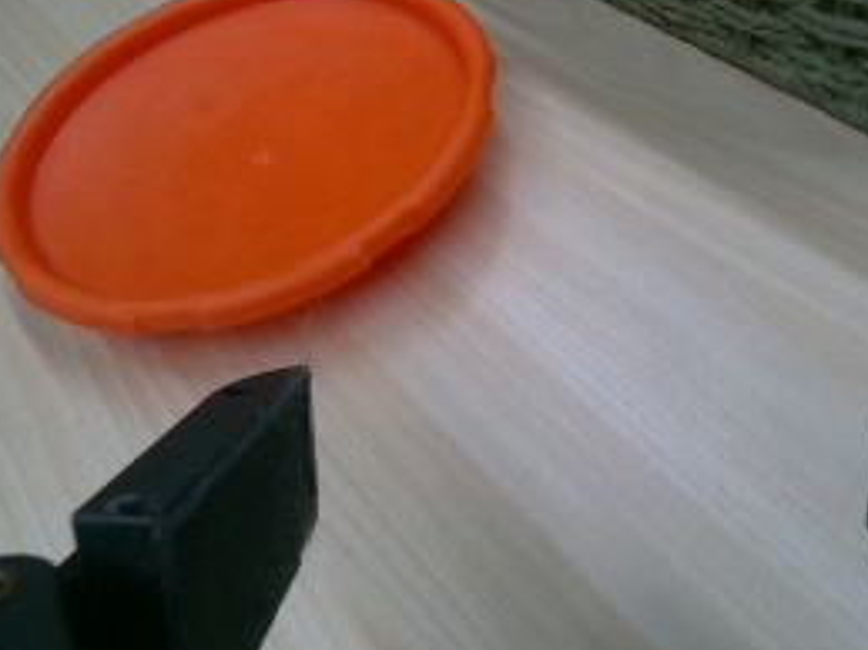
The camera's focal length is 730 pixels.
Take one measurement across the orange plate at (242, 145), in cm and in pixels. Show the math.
Actual span ≈ 14.5 cm
Opposite edges: (9, 266), (479, 30)
Apparent span = √((479 - 9)² + (266 - 30)²) = 526 px
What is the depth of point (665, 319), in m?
0.179
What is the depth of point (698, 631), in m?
0.140
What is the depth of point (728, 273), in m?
0.184
